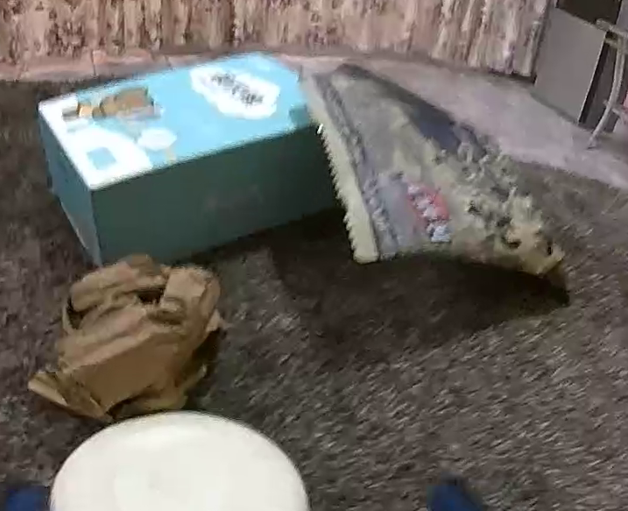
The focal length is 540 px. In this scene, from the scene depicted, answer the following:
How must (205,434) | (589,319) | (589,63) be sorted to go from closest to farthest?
1. (205,434)
2. (589,319)
3. (589,63)

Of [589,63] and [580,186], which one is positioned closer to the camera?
[580,186]

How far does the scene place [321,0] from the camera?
2185mm

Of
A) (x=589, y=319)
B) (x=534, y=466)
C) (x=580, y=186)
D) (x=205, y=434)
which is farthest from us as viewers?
(x=580, y=186)

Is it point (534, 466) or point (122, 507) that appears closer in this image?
point (122, 507)

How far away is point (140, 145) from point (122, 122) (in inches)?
0.73

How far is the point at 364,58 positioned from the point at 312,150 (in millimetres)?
2361

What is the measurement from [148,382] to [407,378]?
0.085m

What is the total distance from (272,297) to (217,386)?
0.143ft

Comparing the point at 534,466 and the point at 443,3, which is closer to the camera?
the point at 534,466

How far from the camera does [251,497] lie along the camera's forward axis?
106 mm

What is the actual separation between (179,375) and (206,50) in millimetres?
2220

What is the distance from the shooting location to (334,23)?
2.277m

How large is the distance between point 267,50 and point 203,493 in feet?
7.662

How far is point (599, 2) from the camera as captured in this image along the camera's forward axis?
6.882ft

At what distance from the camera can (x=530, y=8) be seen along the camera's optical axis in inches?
95.19

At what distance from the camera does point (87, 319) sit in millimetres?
126

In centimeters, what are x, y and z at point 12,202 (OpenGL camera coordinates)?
(-13.1, 2.7, -21.1)

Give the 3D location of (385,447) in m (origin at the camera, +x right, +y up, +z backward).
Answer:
(0.022, -0.055, -0.150)

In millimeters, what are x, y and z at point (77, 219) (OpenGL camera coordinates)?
(-87, 15, -188)

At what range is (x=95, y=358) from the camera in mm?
119

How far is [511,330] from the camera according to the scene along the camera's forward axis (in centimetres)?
19.6

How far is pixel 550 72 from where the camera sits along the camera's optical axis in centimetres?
244.7
